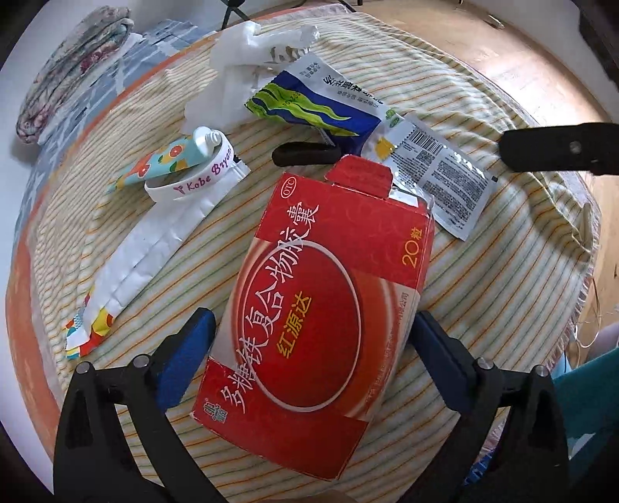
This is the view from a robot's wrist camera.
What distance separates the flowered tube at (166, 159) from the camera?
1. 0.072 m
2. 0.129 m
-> 2
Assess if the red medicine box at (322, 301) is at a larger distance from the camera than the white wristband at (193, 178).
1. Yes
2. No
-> 2
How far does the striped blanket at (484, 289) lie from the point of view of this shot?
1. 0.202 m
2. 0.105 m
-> 2
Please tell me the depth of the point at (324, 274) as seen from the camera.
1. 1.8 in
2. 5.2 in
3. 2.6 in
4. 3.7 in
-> 4
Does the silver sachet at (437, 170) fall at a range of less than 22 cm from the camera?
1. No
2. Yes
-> 2
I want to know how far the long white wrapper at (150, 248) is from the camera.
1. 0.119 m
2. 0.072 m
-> 1
